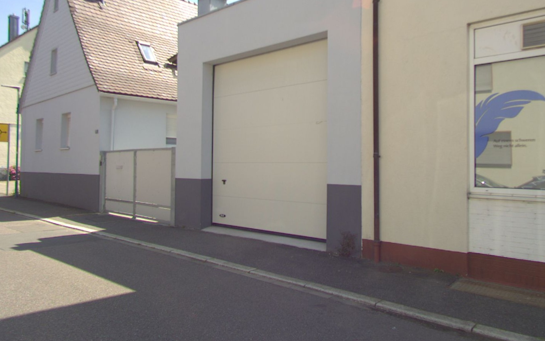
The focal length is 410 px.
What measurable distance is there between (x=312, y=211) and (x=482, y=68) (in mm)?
3589

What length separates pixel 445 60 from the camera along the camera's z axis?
553cm

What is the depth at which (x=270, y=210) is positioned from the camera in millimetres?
8142

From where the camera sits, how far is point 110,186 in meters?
12.3

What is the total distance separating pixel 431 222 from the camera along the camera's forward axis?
569 cm

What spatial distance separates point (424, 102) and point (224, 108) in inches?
183

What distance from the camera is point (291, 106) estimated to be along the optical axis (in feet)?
25.6

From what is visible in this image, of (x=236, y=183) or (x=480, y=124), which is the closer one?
(x=480, y=124)

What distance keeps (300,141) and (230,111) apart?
2073 millimetres

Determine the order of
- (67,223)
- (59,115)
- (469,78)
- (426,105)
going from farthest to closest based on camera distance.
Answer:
(59,115) > (67,223) > (426,105) > (469,78)

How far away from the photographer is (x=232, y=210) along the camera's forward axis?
8901 mm

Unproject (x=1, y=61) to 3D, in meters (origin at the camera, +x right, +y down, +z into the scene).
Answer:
(-22.74, -8.91, 33.65)

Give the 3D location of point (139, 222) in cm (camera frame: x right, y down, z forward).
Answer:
(-364, 138, 1118)

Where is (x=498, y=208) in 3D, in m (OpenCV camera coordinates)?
(2.90, 0.47, 5.22)

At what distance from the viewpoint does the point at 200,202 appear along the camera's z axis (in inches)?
357

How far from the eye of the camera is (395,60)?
6.06 metres

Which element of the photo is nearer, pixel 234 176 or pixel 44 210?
pixel 234 176

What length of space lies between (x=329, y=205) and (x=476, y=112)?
9.33 feet

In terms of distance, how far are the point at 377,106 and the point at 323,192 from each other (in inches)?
73.8

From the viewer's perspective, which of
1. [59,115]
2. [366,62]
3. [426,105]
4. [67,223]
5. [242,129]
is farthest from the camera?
[59,115]

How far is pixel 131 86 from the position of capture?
13.6 meters

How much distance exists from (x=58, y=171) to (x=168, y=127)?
4.42 metres

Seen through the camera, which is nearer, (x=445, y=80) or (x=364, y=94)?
(x=445, y=80)
